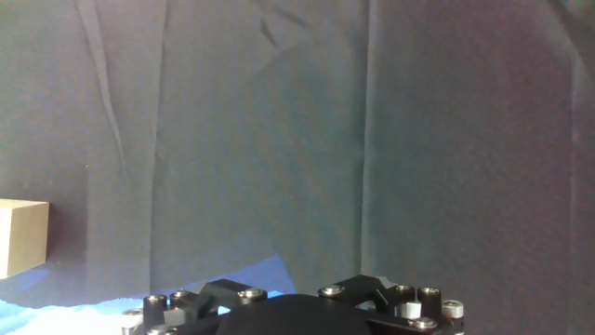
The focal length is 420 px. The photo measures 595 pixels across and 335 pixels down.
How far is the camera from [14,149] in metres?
0.421

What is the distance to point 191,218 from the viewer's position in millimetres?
425

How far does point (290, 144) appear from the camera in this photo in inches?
16.82

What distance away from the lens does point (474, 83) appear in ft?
1.414

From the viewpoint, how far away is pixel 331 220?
1.404 ft

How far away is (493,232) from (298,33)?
0.284 meters

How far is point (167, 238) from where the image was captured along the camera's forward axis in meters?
0.424

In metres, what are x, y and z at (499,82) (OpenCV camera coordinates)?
(0.204, -0.083, 0.432)

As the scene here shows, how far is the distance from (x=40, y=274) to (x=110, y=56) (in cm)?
22.8

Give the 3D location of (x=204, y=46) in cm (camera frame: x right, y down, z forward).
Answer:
(-9.7, -11.9, 42.5)

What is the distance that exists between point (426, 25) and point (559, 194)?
0.721ft

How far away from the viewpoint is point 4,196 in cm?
42.1

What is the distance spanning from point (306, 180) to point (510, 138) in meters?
0.214

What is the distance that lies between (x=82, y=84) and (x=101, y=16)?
0.071m

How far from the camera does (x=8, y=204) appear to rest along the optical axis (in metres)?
0.394

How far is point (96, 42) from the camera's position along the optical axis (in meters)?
0.423

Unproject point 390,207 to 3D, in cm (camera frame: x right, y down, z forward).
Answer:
(9.2, 4.5, 42.9)

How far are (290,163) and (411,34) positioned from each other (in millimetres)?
180
